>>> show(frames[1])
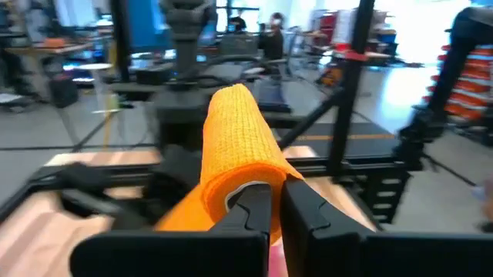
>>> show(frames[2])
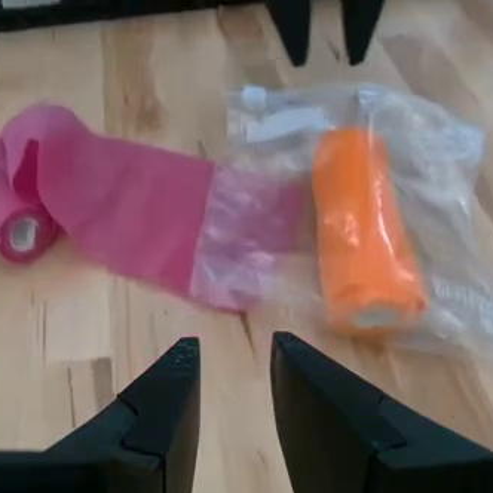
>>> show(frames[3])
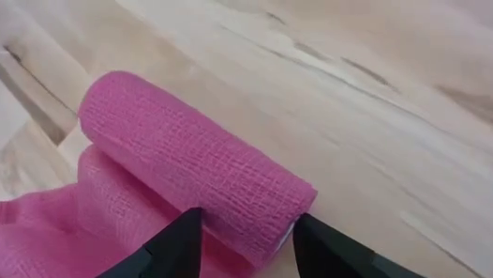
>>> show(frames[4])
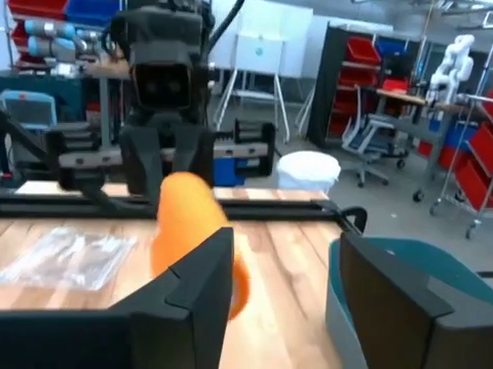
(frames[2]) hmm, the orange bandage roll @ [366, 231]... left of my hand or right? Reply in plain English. For alignment with the orange bandage roll @ [366, 231], the direction of travel is right.
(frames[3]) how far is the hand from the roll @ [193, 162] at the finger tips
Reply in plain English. Measured at the fingertips, my distance to the roll @ [193, 162] is 3.0 cm.
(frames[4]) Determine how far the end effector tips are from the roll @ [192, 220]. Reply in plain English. Straight-line range from the fingertips to the roll @ [192, 220]: 6.4 cm.
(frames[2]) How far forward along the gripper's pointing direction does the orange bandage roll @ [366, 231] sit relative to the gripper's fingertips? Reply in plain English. The forward offset of the orange bandage roll @ [366, 231] from the gripper's fingertips along the gripper's axis is 12.6 cm.
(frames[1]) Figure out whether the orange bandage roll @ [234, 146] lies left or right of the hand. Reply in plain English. In the photo, the orange bandage roll @ [234, 146] is found to the left of the gripper.
